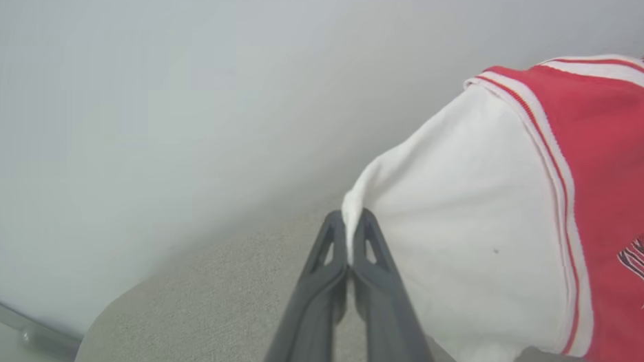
* **the cushion at pixel (100,343) depth estimate:** 431 mm
* **pixel (246,57) depth estimate:** 486 mm
* **pixel (120,311) depth estimate:** 463 mm
